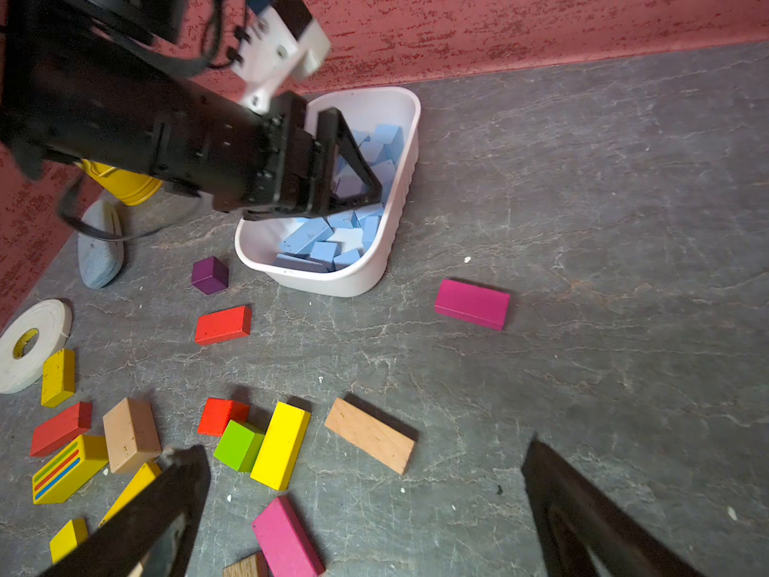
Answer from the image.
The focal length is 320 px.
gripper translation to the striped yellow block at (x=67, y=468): 28.8 cm left, 20.2 cm down, 14.0 cm forward
